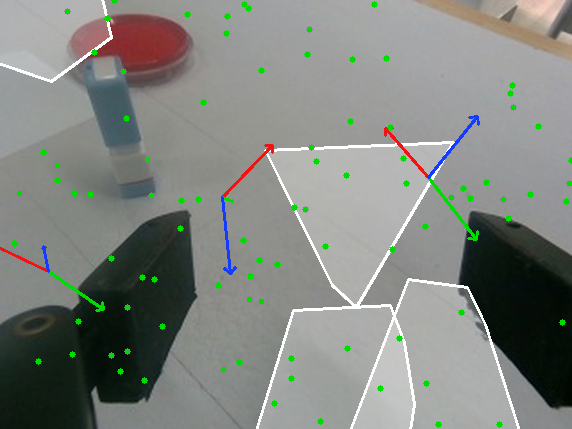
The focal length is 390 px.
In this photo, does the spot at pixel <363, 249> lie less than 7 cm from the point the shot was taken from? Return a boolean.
False
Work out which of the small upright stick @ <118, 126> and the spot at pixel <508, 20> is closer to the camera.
The small upright stick @ <118, 126>, by the look of it.
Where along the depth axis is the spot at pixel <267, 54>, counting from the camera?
That's 29.3 cm.
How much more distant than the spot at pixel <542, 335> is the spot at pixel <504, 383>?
7.5 cm, approximately.
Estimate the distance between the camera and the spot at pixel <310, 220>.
That's 18.8 cm.
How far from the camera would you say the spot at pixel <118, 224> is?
I'd say 17.9 cm.
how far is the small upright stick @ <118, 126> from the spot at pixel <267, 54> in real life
Roughly 16.8 cm in a straight line.
